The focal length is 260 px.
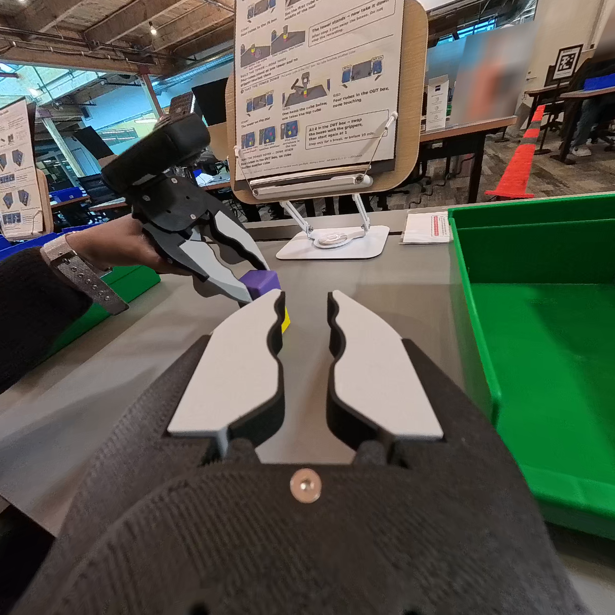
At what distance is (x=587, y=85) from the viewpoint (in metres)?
2.839

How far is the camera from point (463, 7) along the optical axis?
4841mm

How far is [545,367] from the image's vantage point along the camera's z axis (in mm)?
232

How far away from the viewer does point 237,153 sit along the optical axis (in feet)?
1.535

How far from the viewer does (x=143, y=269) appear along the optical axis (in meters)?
0.534

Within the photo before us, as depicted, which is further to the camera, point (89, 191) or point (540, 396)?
point (89, 191)

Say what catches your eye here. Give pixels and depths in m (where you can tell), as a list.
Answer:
- grey table (382, 276): 0.419 m
- instruction board (319, 83): 0.395 m
- yellow cube (286, 321)
- white stand (332, 248): 0.540 m
- green bin (466, 299): 0.175 m

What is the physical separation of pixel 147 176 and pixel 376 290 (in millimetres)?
306

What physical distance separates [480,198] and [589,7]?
4.887m

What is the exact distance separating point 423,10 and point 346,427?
508mm

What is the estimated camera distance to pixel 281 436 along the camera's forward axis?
227 mm

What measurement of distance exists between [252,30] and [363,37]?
0.679 feet

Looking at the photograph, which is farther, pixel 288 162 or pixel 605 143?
pixel 605 143

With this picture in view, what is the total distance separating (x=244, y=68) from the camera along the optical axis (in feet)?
1.473

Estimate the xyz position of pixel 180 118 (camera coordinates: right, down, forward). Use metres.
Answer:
(-0.096, -0.143, 0.194)

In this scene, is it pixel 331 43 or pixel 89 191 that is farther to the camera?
pixel 89 191

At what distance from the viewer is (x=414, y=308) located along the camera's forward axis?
1.107 feet

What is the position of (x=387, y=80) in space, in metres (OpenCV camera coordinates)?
(0.110, -0.314, 0.357)
